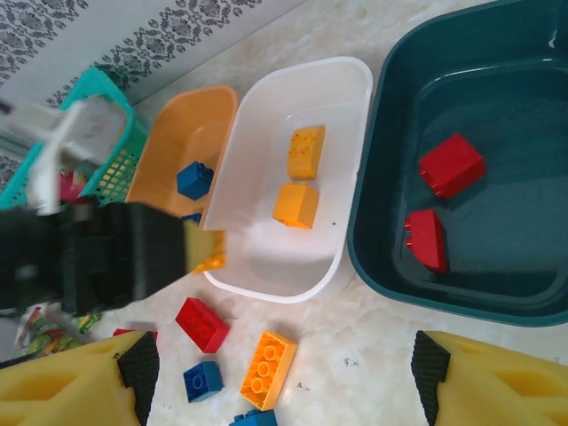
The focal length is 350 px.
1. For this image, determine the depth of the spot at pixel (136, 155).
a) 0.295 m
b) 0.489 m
b
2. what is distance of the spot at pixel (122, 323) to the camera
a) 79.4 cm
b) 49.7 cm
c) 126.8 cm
b
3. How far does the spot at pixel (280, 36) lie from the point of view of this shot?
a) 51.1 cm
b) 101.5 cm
a
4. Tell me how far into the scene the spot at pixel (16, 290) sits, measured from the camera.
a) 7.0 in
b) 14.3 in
a
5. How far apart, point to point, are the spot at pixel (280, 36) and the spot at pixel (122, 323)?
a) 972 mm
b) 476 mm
b
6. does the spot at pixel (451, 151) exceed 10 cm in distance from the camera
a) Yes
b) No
a
